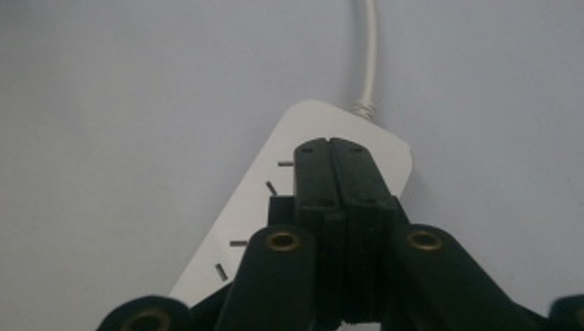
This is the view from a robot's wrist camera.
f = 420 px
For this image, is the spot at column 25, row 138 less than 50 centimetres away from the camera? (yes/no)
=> yes
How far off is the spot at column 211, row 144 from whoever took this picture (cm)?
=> 23.1
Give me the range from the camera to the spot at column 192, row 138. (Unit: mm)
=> 232
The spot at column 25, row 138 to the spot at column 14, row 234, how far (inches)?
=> 2.1
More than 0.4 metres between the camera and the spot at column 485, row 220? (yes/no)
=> no
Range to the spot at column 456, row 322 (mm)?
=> 54
